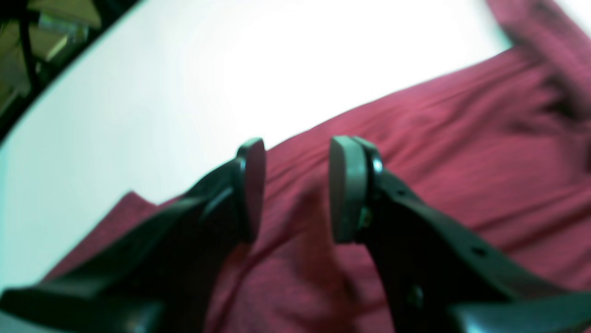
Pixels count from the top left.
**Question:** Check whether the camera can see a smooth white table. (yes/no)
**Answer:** yes

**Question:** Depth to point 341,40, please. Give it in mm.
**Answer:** 207 millimetres

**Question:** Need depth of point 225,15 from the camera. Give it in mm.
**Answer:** 237 millimetres

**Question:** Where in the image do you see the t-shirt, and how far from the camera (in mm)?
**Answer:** 462,153, 151 millimetres

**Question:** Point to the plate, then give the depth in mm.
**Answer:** can't see any plate

